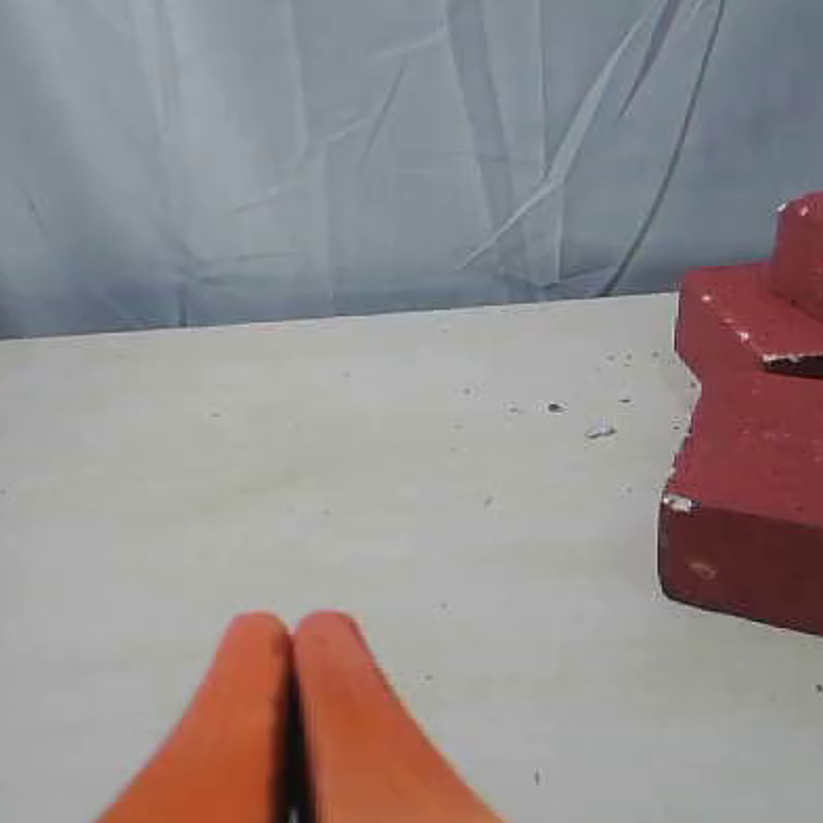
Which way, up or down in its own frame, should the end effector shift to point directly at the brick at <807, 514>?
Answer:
down
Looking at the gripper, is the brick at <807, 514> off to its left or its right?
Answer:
right
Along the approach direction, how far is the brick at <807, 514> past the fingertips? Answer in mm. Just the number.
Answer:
239
